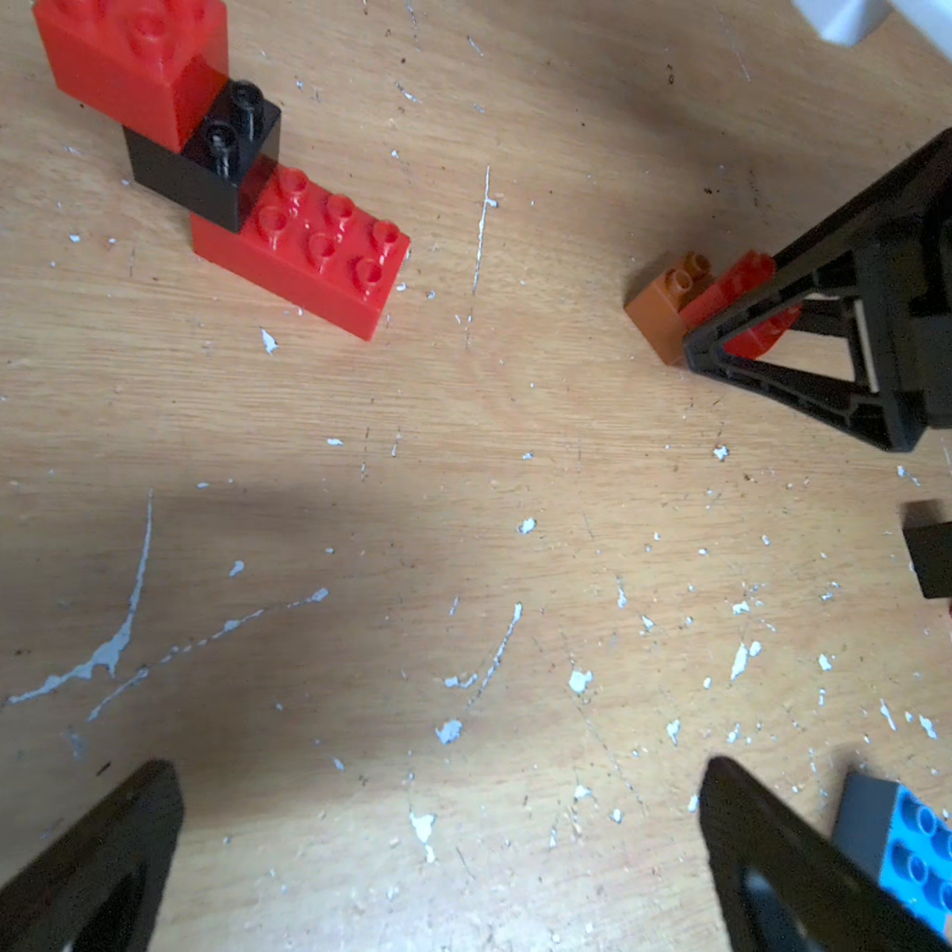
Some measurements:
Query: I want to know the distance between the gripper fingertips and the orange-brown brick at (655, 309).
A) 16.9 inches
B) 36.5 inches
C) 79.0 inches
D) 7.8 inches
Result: D)
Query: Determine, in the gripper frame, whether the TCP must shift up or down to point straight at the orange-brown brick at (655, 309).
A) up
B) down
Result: A)
